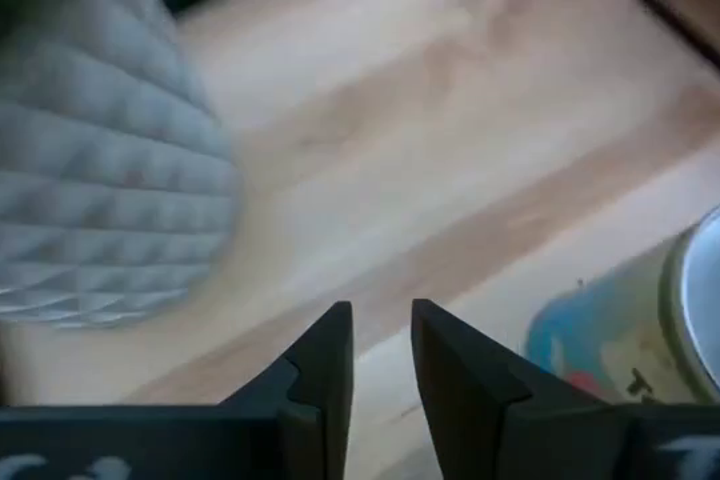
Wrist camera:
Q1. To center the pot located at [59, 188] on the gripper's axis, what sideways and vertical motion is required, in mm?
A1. In the gripper's frame, pointing the fingers straight at the pot located at [59, 188] calls for a shift of 82 mm left and 31 mm up.

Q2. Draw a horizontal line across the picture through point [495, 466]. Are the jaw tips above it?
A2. Yes.

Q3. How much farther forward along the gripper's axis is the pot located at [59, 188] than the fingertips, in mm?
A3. The pot located at [59, 188] is 11 mm ahead.

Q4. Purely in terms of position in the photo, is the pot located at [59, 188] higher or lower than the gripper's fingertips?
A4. In the photo, the pot located at [59, 188] appears higher than the gripper's fingertips.

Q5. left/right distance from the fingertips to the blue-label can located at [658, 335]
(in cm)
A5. 6.8 cm right to line up with the blue-label can located at [658, 335].

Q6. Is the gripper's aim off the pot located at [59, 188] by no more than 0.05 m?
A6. no

